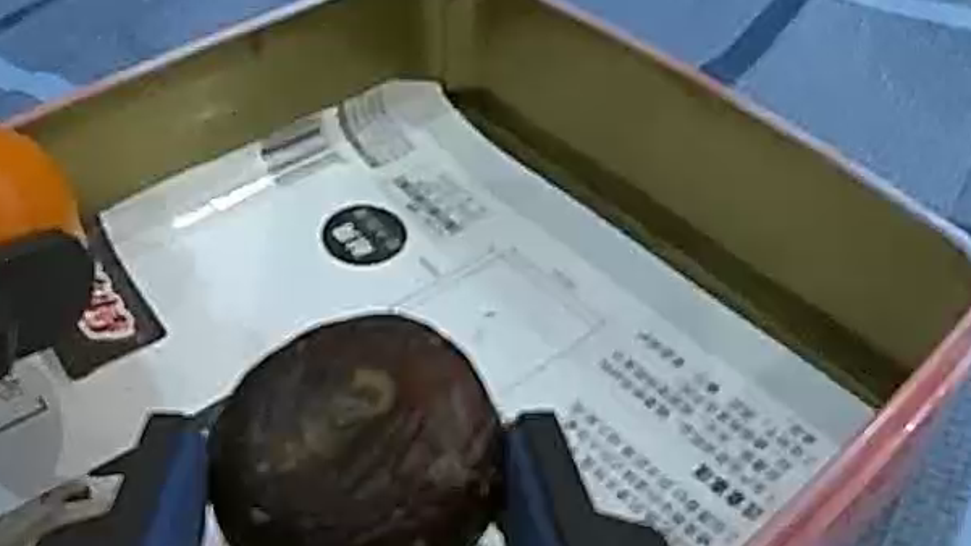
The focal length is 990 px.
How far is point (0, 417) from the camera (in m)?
0.185
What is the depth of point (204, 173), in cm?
22.5
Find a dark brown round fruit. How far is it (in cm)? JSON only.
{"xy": [359, 441], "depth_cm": 11.3}
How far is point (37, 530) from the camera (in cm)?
16.5
